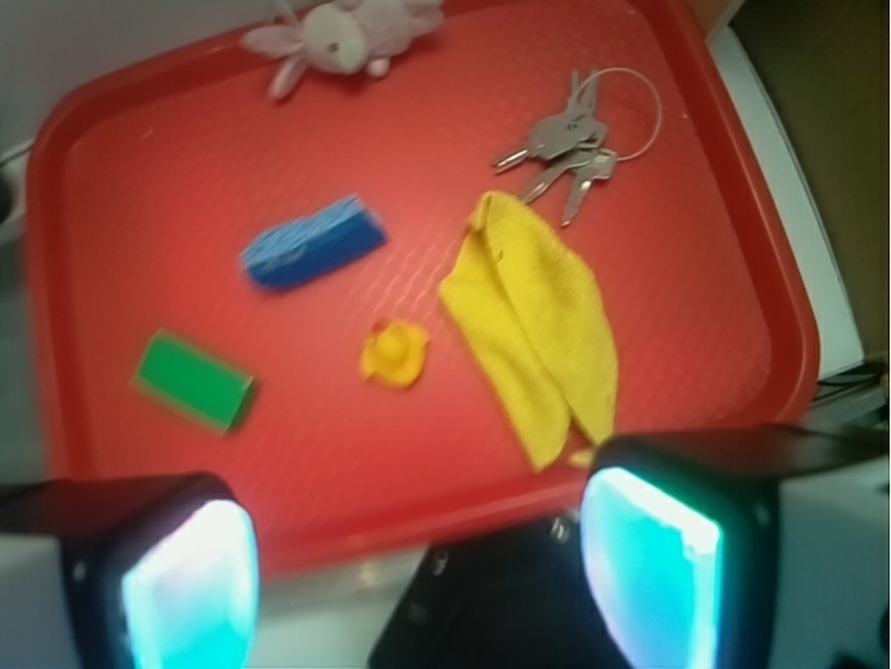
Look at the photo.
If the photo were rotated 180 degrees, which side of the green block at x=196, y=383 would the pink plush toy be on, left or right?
left
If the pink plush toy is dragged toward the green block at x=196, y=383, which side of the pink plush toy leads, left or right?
left
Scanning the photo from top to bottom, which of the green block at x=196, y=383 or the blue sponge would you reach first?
the blue sponge
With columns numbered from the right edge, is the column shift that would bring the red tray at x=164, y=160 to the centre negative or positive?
negative
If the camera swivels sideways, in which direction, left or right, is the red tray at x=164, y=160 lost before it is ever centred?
right
